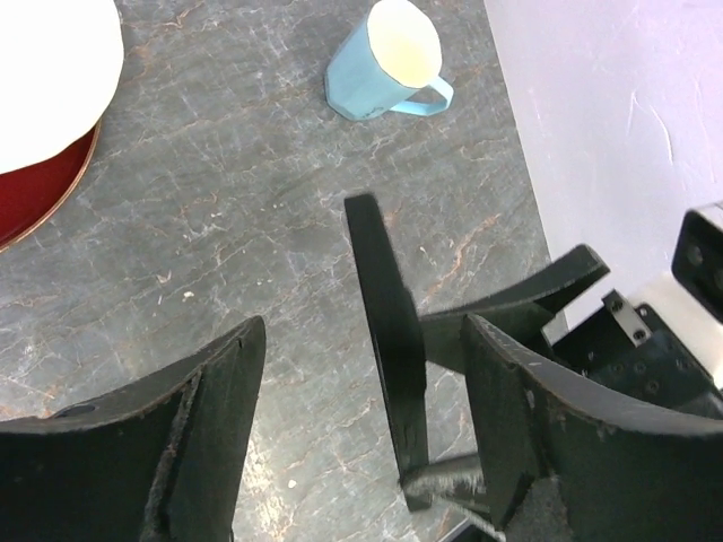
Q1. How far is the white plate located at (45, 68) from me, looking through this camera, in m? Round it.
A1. 0.30 meters

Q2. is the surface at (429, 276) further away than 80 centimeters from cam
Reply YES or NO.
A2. NO

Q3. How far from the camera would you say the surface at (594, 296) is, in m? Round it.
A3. 0.66 meters

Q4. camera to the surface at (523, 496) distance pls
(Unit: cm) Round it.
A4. 10 centimeters

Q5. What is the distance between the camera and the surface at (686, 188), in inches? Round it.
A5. 21 inches

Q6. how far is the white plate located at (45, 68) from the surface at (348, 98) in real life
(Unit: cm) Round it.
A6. 25 centimeters

